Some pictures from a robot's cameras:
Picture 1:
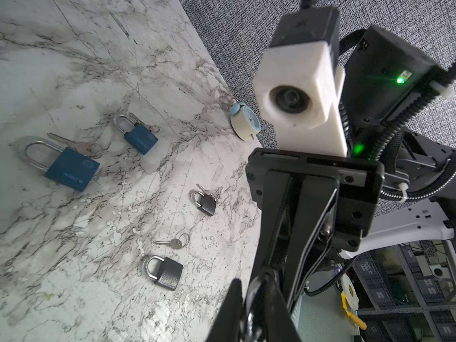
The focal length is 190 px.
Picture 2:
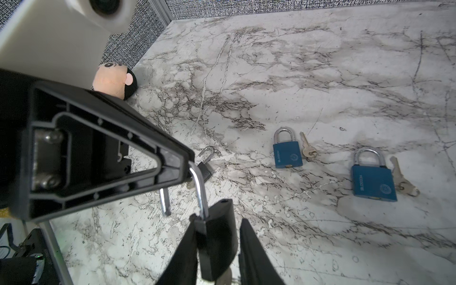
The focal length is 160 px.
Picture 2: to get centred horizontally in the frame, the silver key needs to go left.
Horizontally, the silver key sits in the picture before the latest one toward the left.
